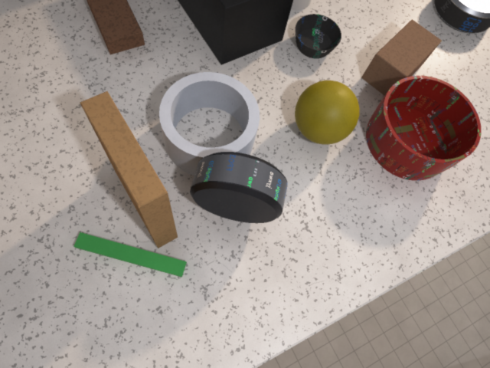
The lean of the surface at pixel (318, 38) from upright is 90 degrees.
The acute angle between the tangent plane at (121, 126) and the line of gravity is 89 degrees.
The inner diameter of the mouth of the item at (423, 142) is 4 inches.
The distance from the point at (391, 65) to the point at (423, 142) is 4 inches.
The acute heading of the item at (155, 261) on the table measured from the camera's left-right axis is 14 degrees.
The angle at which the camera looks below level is 67 degrees.
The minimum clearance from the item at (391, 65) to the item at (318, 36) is 2 inches.
